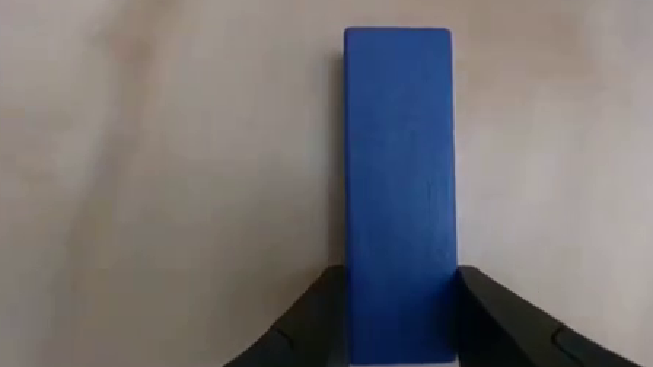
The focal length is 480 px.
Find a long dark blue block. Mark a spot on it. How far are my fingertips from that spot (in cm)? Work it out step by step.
Where the fingertips would meet: pixel (399, 289), depth ~ 10.9 cm
Long dark blue block: pixel (398, 58), depth ~ 10.8 cm
Forward = object depth - fingertip depth = 10.8 - 10.9 = -0.1 cm
Right of the fingertips ~ 0.0 cm
Down from the fingertips ~ -5.3 cm
Total distance = sqrt(forward**2 + right**2 + down**2) = sqrt((-0.1)**2 + 0.0**2 + (-5.3)**2) = 5.3 cm
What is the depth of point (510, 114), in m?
0.120
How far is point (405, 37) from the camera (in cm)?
10.8
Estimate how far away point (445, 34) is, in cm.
10.8
